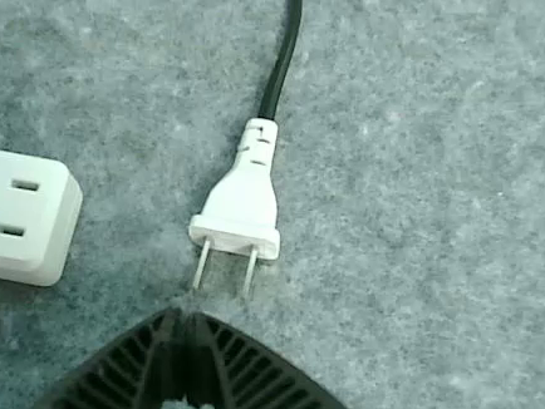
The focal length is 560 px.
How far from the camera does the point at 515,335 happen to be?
15.3 cm

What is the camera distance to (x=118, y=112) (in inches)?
6.49

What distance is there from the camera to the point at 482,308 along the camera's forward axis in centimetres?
15.5

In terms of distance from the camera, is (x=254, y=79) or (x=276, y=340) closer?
(x=276, y=340)

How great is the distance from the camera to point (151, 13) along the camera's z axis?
0.581 ft

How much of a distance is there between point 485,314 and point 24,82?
14.6 centimetres

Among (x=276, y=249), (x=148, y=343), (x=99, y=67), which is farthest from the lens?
(x=99, y=67)

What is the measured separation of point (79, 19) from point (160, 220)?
7.1 centimetres

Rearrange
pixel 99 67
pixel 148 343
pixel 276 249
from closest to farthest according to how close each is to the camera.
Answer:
pixel 148 343 < pixel 276 249 < pixel 99 67

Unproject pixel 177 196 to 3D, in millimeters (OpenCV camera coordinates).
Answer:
(-27, -2, 158)

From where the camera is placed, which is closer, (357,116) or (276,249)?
(276,249)

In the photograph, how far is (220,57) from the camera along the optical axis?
6.86 inches

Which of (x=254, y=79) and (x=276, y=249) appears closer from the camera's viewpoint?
(x=276, y=249)

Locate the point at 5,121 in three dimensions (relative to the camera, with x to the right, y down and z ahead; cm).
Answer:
(-7.7, -2.4, 16.1)

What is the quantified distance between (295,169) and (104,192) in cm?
5.5

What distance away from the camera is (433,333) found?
0.498 feet

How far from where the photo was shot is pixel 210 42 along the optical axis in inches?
6.92

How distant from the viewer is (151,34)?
0.573 ft

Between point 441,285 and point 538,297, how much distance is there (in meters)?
0.026

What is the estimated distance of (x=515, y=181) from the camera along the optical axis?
169 mm

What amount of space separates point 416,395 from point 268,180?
0.067m

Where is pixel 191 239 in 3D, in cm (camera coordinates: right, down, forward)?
(-2.2, 0.9, 15.1)

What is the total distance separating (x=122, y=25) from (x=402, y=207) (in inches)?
3.99
